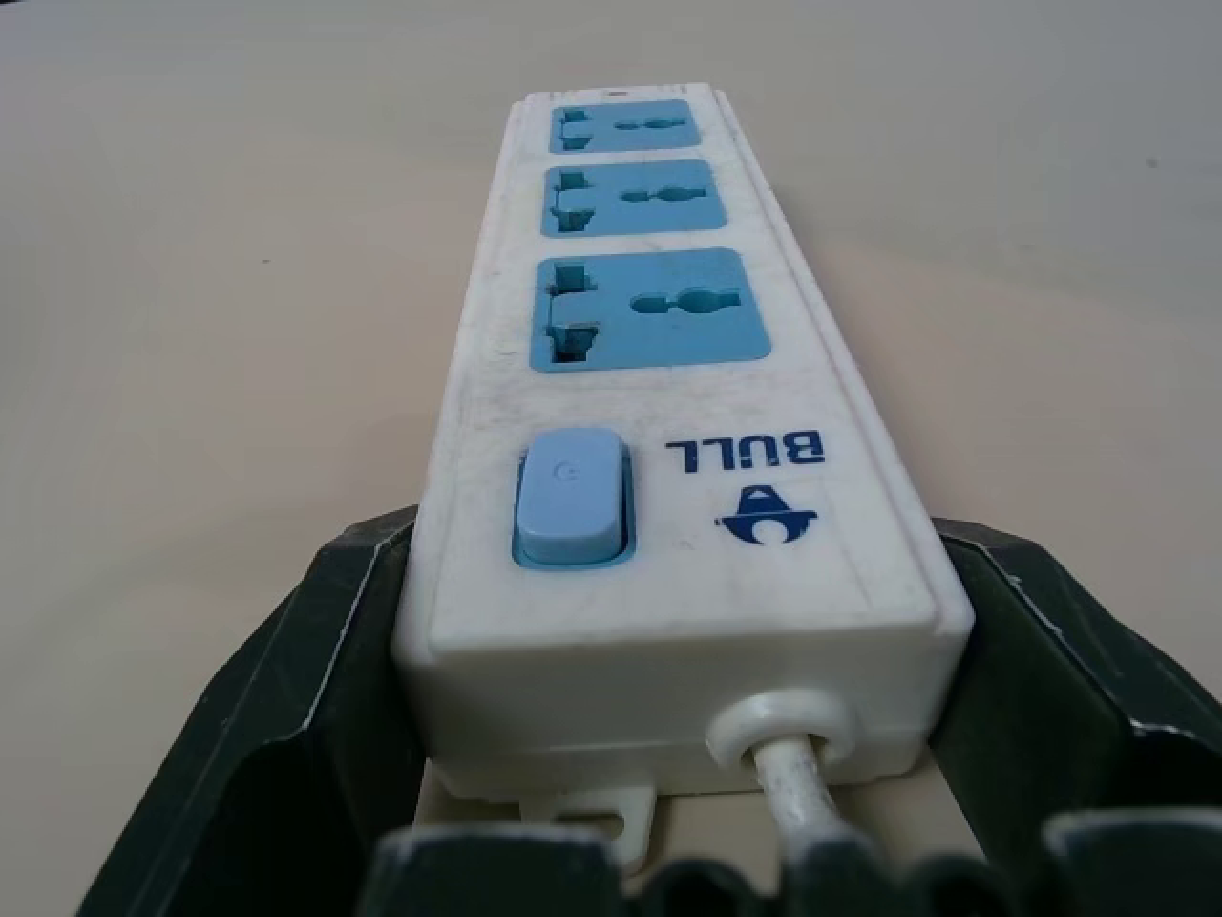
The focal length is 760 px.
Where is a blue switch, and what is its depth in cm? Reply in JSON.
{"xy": [575, 497], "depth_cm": 7.7}
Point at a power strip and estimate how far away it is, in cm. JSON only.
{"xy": [676, 568], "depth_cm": 7.5}
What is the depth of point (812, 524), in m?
0.078
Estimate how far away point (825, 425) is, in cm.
8.9
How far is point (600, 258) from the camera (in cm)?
12.3
